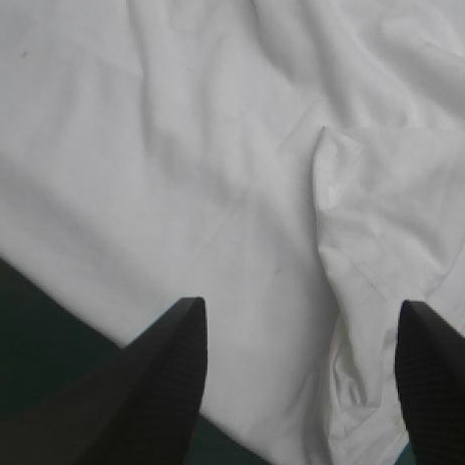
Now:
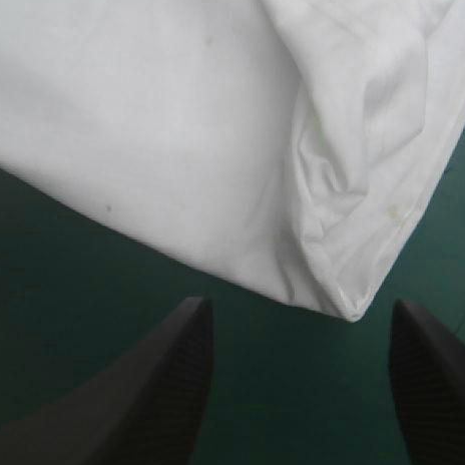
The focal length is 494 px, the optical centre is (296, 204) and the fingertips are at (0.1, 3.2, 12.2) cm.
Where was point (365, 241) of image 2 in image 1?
[374, 442]
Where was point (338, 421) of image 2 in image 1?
out of view
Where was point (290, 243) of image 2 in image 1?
[318, 437]
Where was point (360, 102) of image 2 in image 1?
[380, 344]
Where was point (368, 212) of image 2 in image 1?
[378, 419]
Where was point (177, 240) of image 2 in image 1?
[232, 418]
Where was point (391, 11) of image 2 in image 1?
[405, 279]
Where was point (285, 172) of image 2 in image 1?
[320, 378]
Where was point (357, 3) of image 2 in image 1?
[383, 270]
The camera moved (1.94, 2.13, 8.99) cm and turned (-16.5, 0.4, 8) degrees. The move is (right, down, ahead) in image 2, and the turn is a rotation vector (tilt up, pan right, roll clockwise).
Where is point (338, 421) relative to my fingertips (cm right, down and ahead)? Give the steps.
Match in image 1: out of view, so can't triangulate
Estimated depth ≈ 21.8 cm
Right of the camera = (x − centre x) × depth / focal length = (338 − 296) × 21.8 / 494 = 1.9 cm
Down from the camera = (y − centre y) × depth / focal length = (421 − 204) × 21.8 / 494 = 9.6 cm
From the fingertips = (right, down, depth) − fingertips = (1.9, 9.6, 21.8) − (0.1, 3.2, 12.2) = (1.8, 6.4, 9.6) cm
Would the fingertips close on that exact spot? no
